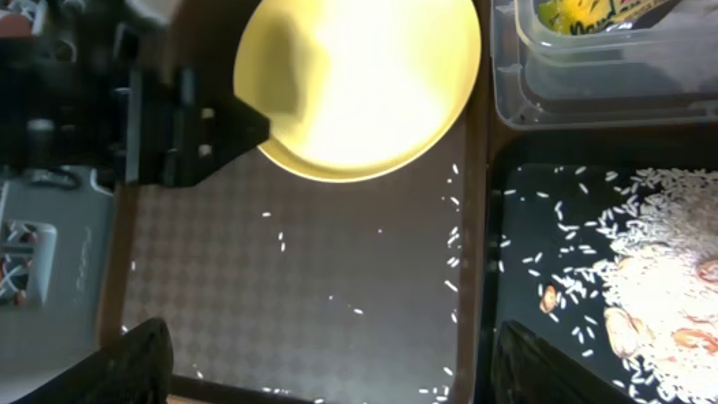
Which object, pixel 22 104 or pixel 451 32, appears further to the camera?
pixel 451 32

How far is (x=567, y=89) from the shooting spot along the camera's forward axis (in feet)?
0.956

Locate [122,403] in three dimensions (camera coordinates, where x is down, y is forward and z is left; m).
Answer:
(0.034, 0.073, 0.040)

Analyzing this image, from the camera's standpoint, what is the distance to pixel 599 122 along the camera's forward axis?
11.17 inches

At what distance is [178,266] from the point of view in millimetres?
352

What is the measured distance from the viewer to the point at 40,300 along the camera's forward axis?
315mm

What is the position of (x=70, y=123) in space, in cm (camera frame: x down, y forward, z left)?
(-4.0, 21.2, 14.6)

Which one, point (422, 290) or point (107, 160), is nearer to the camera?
point (107, 160)

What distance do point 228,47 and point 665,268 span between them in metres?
0.351

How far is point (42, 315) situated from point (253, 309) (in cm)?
16.0

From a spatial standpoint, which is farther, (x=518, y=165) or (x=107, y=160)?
(x=518, y=165)

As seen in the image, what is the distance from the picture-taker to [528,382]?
77 millimetres

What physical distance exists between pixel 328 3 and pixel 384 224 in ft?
0.596

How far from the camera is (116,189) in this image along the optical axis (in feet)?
1.206

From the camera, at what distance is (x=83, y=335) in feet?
1.142

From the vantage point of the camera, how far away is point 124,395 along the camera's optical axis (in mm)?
74

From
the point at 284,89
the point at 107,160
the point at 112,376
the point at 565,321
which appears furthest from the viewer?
the point at 284,89

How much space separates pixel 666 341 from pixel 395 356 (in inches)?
6.08

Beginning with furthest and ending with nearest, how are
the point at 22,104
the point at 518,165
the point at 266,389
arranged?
the point at 266,389
the point at 518,165
the point at 22,104

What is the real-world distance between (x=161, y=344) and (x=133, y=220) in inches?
12.61

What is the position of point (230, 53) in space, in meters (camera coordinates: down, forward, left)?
(-0.127, 0.371, 0.111)

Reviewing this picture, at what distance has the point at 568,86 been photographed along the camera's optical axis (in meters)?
0.291

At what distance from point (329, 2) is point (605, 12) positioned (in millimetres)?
192
